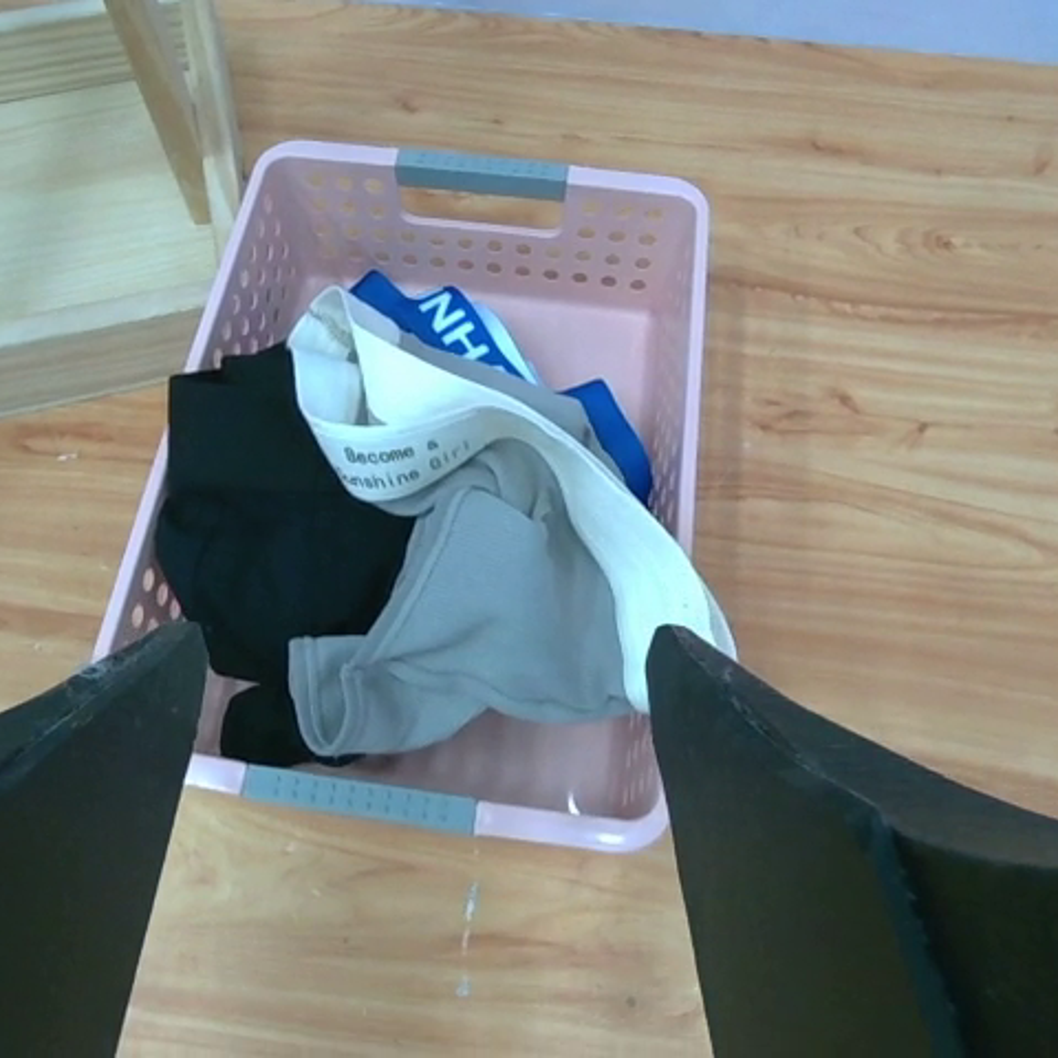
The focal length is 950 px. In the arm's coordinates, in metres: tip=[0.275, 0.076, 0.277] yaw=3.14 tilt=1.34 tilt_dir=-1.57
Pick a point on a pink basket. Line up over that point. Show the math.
Pink basket: at (591, 285)
Where the gripper would land: (459, 833)
Error right in the image ≈ 0.065 m
Error up in the image ≈ 0.278 m
Image right, in the arm's axes = (cos(yaw), sin(yaw)) = (cos(3.14), sin(3.14)) = (-1.000, 0.002)
Image up, in the arm's axes = (-sin(yaw), cos(yaw)) = (-0.002, -1.000)
Move = error right * image right + error up * image up = 0.065 * (-1.000, 0.002) + 0.278 * (-0.002, -1.000) = (-0.066, -0.278) m
New position = tip + move = (0.275, 0.076) + (-0.066, -0.278) = (0.209, -0.202) m
Length of the move = sqrt((-0.066)^2 + (-0.278)^2) = 0.286 m
Lined up to begin with (within 0.02 m)? 0.286 >= 0.02, so no
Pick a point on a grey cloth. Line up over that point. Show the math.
Grey cloth: at (494, 638)
Where the gripper would land: (459, 833)
Error right in the image ≈ 0.012 m
Error up in the image ≈ 0.060 m
Image right, in the arm's axes = (cos(yaw), sin(yaw)) = (cos(3.14), sin(3.14)) = (-1.000, 0.002)
Image up, in the arm's axes = (-sin(yaw), cos(yaw)) = (-0.002, -1.000)
Move = error right * image right + error up * image up = 0.012 * (-1.000, 0.002) + 0.060 * (-0.002, -1.000) = (-0.012, -0.060) m
New position = tip + move = (0.275, 0.076) + (-0.012, -0.060) = (0.263, 0.016) m
Length of the move = sqrt((-0.012)^2 + (-0.060)^2) = 0.061 m
Lined up to begin with (within 0.02 m)? 0.061 >= 0.02, so no
